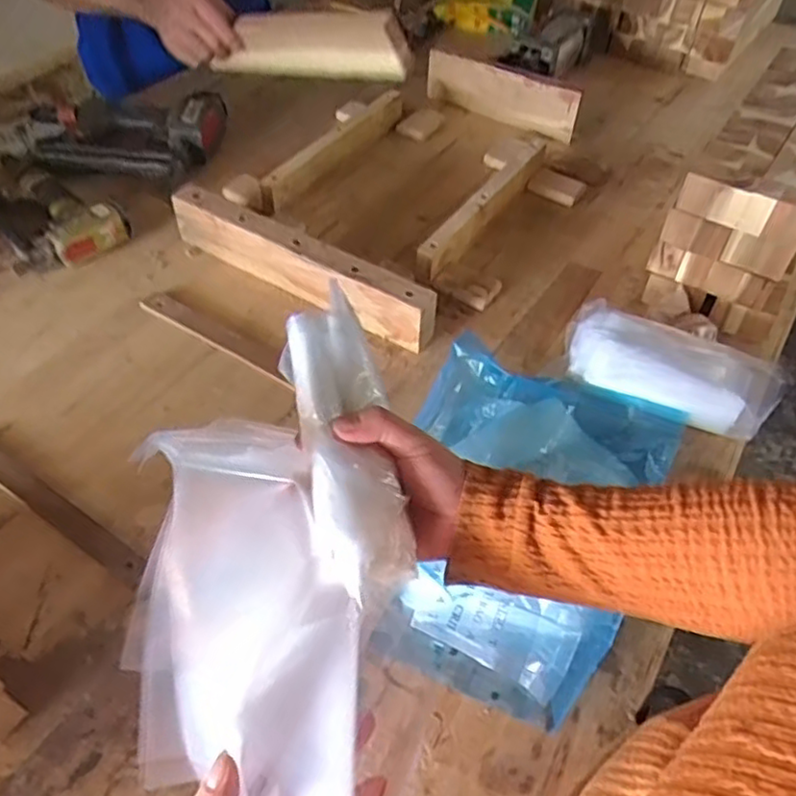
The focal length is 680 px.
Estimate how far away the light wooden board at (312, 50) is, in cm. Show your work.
Edge pixels: (212, 61), (410, 71)
Actual span: about 23.0 cm
Span in the image = sqrt((410 - 212)^2 + (71 - 61)^2) = 198 px
Distance = focal length * actual span / span in the image = 680 * 23.0 / 198 = 79.0 cm
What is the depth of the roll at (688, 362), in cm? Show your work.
Edge pixels: (567, 334), (774, 409)
Actual span: about 22.0 cm
Span in the image = sqrt((774 - 567)^2 + (409 - 334)^2) = 220 px
Distance = focal length * actual span / span in the image = 680 * 22.0 / 220 = 68.0 cm
